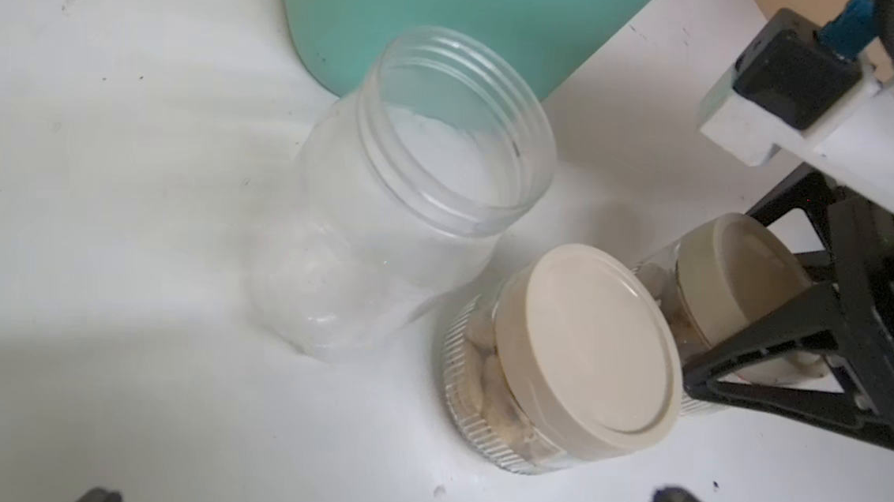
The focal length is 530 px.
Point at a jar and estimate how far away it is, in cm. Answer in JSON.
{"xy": [398, 231], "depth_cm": 15.7}
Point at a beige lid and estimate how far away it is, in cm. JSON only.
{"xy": [587, 350], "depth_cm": 20.7}
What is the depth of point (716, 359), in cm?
24.6
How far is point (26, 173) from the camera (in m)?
0.21
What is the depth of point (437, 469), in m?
0.23
